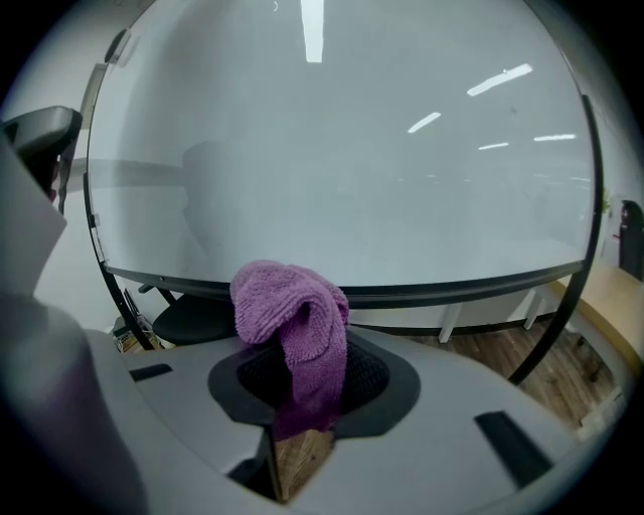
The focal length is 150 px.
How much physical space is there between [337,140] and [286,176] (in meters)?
0.140

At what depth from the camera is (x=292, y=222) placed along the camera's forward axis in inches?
13.85

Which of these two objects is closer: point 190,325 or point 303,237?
point 303,237

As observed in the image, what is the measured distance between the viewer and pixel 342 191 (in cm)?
31.5

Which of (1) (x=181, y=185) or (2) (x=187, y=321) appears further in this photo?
(2) (x=187, y=321)

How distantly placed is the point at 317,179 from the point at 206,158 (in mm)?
332

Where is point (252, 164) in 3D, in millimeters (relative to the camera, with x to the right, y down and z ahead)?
(-158, -214, 323)

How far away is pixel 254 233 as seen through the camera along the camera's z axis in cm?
37.4

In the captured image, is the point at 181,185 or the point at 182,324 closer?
the point at 181,185

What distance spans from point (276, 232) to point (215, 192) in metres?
0.212

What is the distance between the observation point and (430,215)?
290 millimetres

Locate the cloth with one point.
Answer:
(293,307)

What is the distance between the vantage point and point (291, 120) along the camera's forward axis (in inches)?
11.07

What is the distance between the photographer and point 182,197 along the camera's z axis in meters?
0.380

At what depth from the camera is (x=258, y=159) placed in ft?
1.042

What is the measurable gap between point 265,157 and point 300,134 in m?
0.098

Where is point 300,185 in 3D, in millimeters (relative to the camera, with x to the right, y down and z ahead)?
(-37, -151, 325)

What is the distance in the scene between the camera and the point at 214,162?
332 millimetres
